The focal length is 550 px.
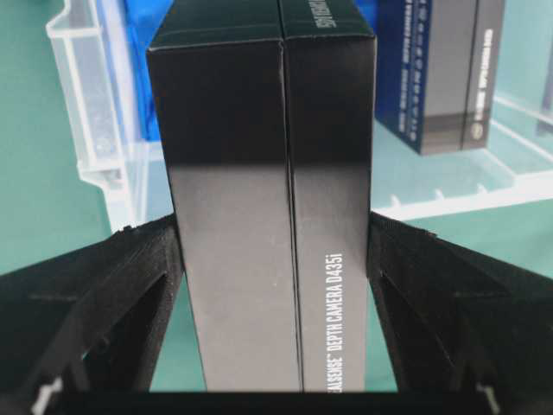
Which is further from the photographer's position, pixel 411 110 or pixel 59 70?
pixel 411 110

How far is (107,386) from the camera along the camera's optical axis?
12.4cm

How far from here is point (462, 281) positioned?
0.10 m

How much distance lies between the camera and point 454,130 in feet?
1.28

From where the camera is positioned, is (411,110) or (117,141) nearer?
(117,141)

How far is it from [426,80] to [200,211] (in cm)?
26.3

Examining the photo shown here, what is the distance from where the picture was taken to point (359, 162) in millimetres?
144

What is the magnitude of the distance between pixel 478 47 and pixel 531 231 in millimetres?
310

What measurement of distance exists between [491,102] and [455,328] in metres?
0.32

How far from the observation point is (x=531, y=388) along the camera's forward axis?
0.09 m

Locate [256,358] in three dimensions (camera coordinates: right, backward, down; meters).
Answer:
(-0.007, -0.178, 0.051)

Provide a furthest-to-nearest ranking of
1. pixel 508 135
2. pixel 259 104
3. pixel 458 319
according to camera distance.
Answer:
pixel 508 135
pixel 259 104
pixel 458 319

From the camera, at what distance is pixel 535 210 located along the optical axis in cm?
59.7

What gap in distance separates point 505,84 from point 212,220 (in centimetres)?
37.1

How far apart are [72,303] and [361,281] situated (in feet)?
0.30

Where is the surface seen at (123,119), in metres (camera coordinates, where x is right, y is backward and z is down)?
(-0.088, -0.322, -0.045)

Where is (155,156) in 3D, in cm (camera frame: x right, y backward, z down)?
(-9.5, -43.4, -3.2)

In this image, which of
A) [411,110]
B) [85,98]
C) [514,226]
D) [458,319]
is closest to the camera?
[458,319]

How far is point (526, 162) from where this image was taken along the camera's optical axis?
400 mm

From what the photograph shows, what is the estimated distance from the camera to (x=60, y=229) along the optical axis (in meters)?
0.48

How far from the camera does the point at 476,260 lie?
0.379 ft

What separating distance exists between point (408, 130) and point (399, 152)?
2.0 centimetres

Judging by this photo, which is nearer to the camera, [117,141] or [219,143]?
[219,143]
